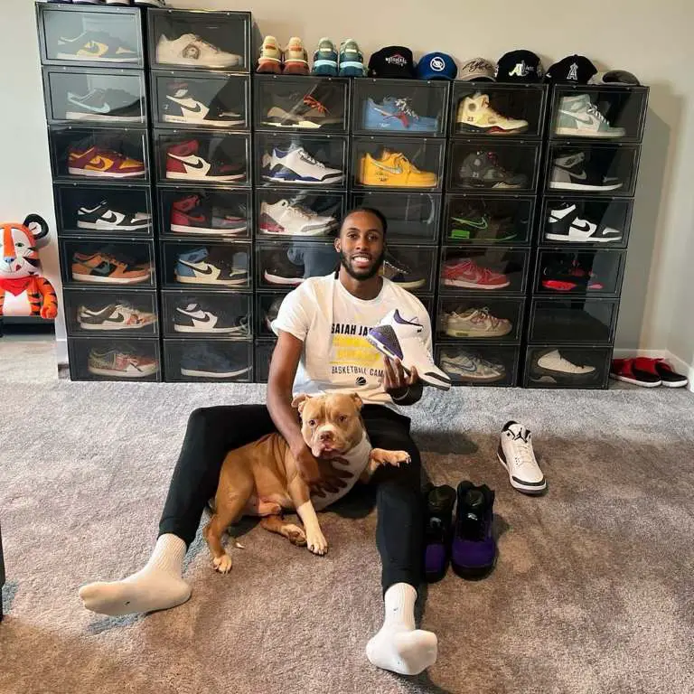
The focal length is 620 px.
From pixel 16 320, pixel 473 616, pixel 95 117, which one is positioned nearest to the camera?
pixel 473 616

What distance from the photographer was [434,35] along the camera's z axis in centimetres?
282

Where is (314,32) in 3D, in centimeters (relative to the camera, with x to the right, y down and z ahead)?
(-15, -143, 279)

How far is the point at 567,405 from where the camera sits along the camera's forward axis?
2.74m

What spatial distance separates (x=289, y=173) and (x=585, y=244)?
1.39 meters

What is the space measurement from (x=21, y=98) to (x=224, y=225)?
46.3 inches

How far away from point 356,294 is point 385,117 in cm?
110

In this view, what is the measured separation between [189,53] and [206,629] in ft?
7.38

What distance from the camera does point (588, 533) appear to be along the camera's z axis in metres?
1.74

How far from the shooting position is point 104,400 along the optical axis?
2.62m

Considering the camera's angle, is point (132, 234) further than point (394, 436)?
Yes

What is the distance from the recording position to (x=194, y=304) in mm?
2885

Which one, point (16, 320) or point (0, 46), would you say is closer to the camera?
point (0, 46)

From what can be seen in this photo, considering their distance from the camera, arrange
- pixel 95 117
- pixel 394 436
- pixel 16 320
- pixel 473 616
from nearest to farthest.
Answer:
1. pixel 473 616
2. pixel 394 436
3. pixel 95 117
4. pixel 16 320

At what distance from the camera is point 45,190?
121 inches

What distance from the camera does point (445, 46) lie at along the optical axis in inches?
112

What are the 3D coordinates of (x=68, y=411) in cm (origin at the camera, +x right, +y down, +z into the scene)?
(-112, 26, 248)

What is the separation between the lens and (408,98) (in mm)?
2703

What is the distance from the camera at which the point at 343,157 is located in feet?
8.97

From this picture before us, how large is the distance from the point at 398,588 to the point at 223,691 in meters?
0.39

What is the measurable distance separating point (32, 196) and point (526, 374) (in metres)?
2.59

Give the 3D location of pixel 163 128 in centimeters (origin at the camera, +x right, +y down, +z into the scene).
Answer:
(-79, -94, 265)

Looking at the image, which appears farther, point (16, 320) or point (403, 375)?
point (16, 320)
